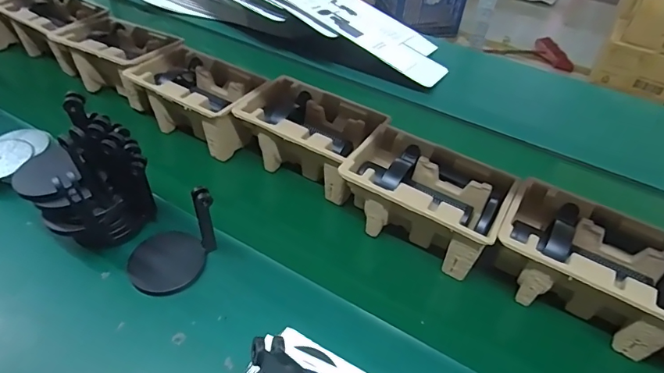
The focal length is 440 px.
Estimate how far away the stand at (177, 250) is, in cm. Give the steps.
Endpoints: (212, 199), (131, 281)
Physical span ≈ 14.8 cm
Span in the image = √((212 - 131)² + (281 - 199)²) = 115 px
Distance from the camera = focal length · physical span / span in the image = 440 · 14.8 / 115 = 56.6 cm
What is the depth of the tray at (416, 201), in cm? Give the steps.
Endpoints: (338, 167), (497, 232)
Physical span ≈ 25.4 cm
Span in the image = √((497 - 338)² + (232 - 167)²) = 172 px
Distance from the camera = focal length · physical span / span in the image = 440 · 25.4 / 172 = 65.0 cm
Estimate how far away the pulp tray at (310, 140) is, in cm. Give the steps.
Endpoints: (232, 108), (388, 120)
Physical span ≈ 26.6 cm
Span in the image = √((388 - 232)² + (120 - 108)²) = 156 px
Distance from the camera = focal length · physical span / span in the image = 440 · 26.6 / 156 = 75.0 cm
